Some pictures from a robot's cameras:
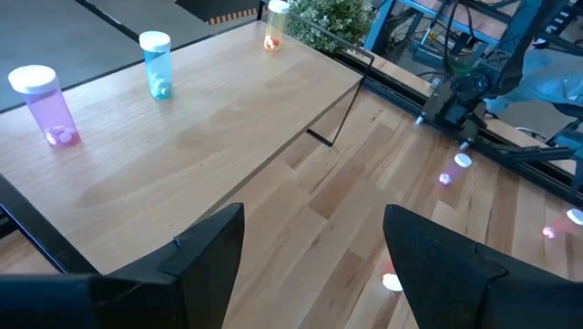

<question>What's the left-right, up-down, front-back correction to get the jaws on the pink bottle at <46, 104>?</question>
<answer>left 19.5cm, up 2.5cm and forward 12.2cm</answer>
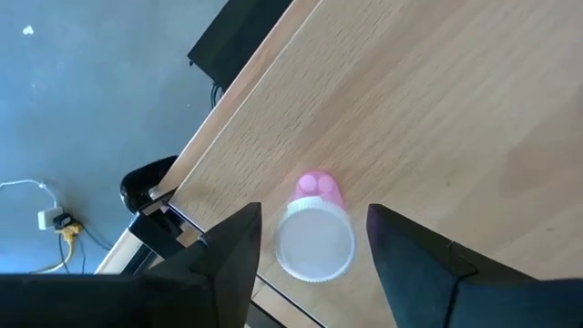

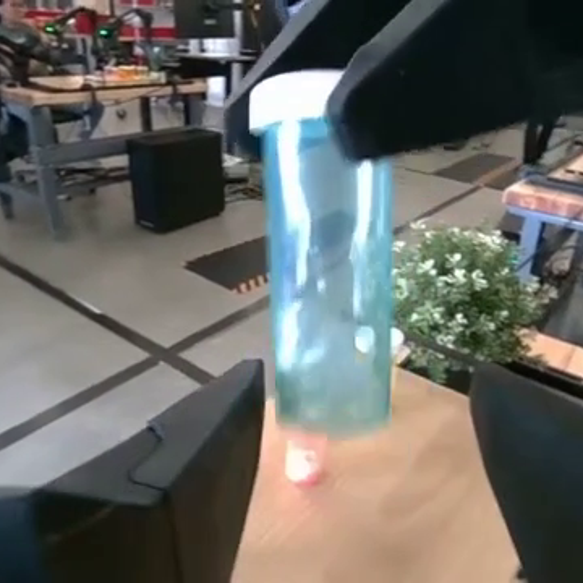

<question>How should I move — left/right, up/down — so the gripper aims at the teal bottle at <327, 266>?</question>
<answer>left 1.1cm and up 2.7cm</answer>
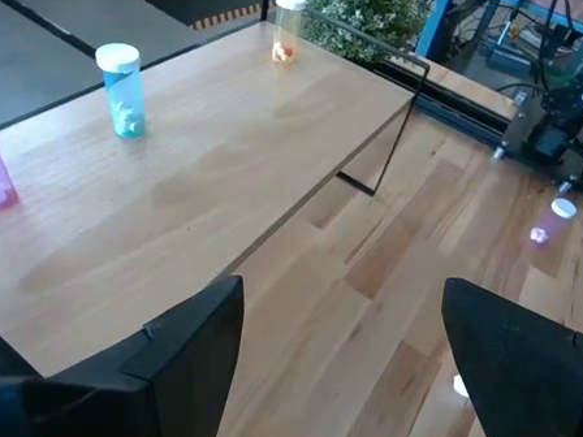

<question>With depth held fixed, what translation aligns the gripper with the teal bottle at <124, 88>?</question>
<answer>left 14.0cm and up 4.5cm</answer>
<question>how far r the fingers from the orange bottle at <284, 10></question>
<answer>36.0cm</answer>
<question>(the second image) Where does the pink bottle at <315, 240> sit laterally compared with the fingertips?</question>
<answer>left 0.3cm</answer>
